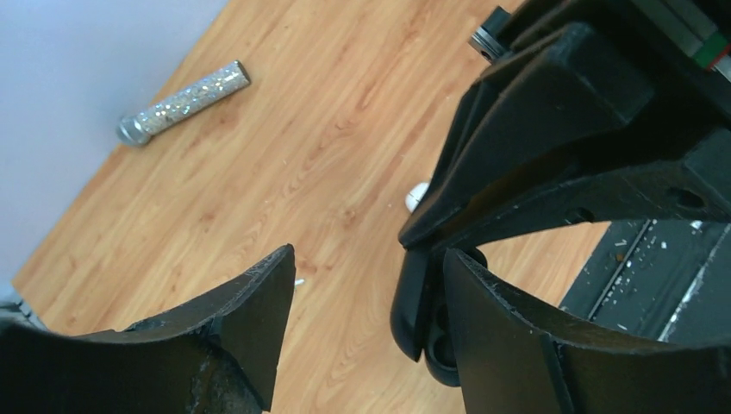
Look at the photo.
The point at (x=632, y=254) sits 42.6 cm from the camera.
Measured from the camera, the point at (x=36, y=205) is 58.6 cm away.
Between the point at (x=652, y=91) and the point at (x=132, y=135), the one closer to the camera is the point at (x=652, y=91).
